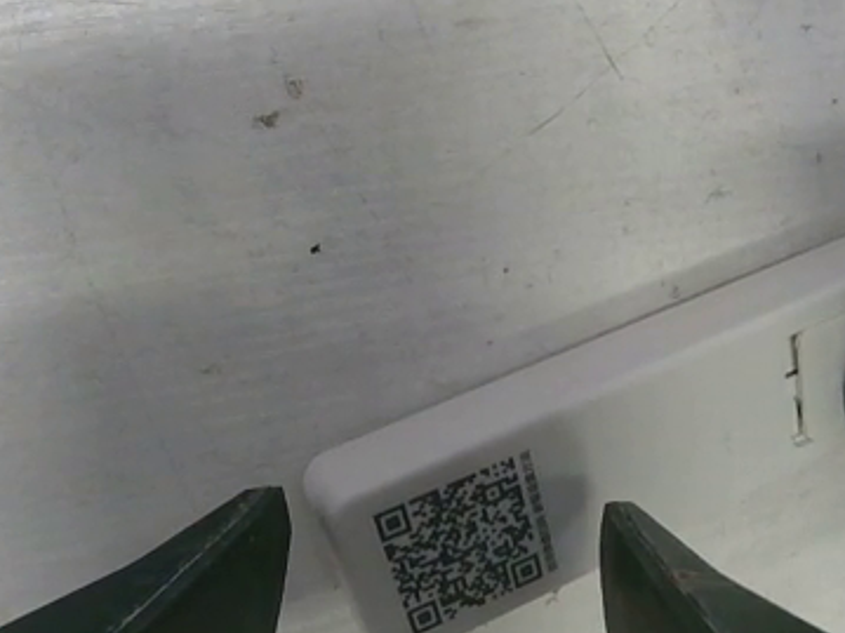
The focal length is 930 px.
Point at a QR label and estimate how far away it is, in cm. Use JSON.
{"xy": [467, 542], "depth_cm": 15.5}
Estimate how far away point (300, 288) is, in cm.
15.2
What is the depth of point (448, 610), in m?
0.159
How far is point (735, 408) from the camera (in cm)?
16.8
